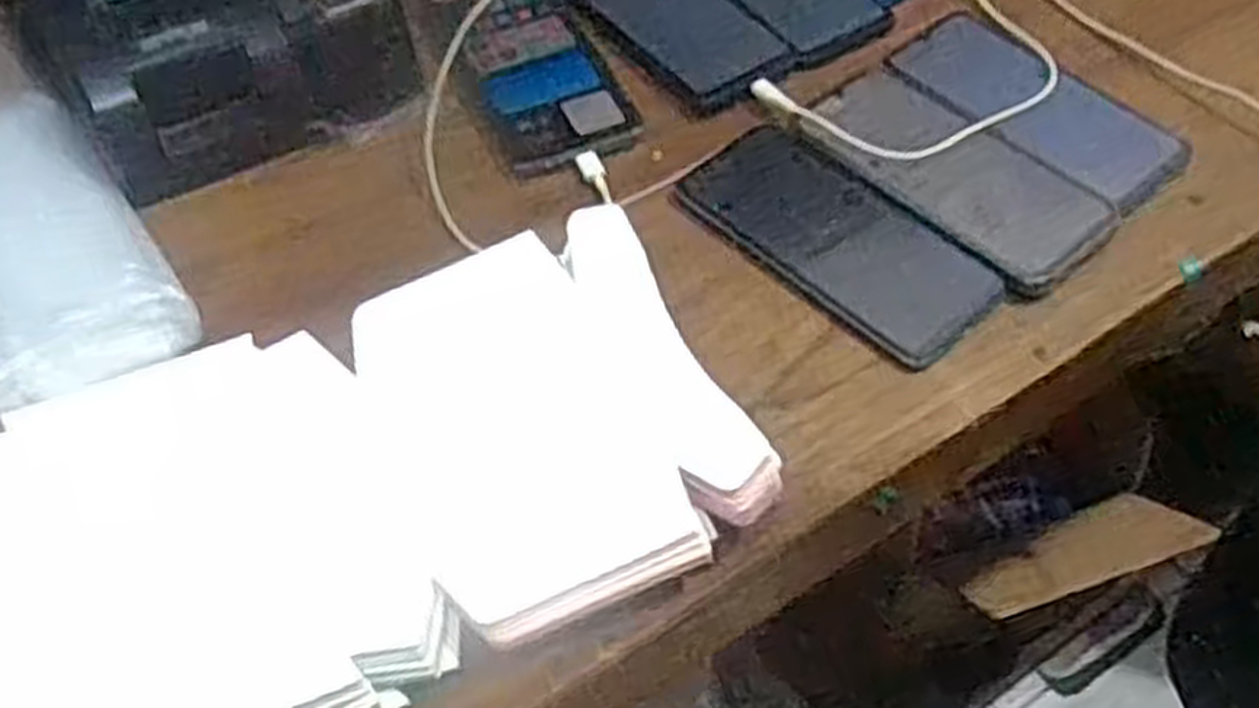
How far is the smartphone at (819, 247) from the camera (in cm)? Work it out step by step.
Opposite edges: (707, 162), (963, 336)
Actual span parallel to the image plane ≈ 16.0 cm
Span in the image = √((963 - 707)² + (336 - 162)²) = 310 px
Focal length ≈ 1160 px
Distance from the camera = focal length · actual span / span in the image = 1160 · 16.0 / 310 = 59.9 cm
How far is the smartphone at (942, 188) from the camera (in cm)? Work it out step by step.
Opposite edges: (842, 89), (1082, 259)
Actual span parallel to the image plane ≈ 15.9 cm
Span in the image = √((1082 - 842)² + (259 - 89)²) = 294 px
Distance from the camera = focal length · actual span / span in the image = 1160 · 15.9 / 294 = 62.7 cm
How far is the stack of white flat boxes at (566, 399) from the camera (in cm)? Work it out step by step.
Opposite edges: (489, 246), (642, 592)
Actual span parallel to the image plane ≈ 16.6 cm
Span in the image = √((642 - 489)² + (592 - 246)²) = 378 px
Distance from the camera = focal length · actual span / span in the image = 1160 · 16.6 / 378 = 50.9 cm
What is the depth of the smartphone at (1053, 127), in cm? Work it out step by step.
Opposite edges: (924, 35), (1166, 182)
Actual span parallel to the image plane ≈ 16.0 cm
Span in the image = √((1166 - 924)² + (182 - 35)²) = 283 px
Distance from the camera = focal length · actual span / span in the image = 1160 · 16.0 / 283 = 65.6 cm
